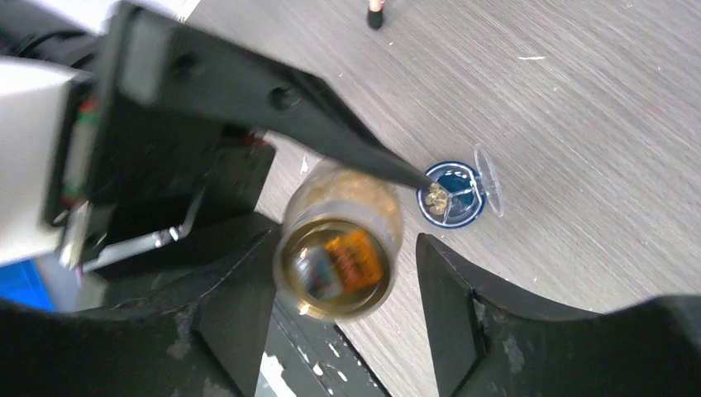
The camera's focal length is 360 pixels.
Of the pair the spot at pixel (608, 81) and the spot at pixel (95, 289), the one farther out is the spot at pixel (608, 81).
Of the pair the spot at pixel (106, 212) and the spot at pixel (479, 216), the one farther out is the spot at pixel (479, 216).
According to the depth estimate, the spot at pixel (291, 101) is 12.3 cm from the camera.
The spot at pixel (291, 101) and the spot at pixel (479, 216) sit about 32.0 cm from each other.
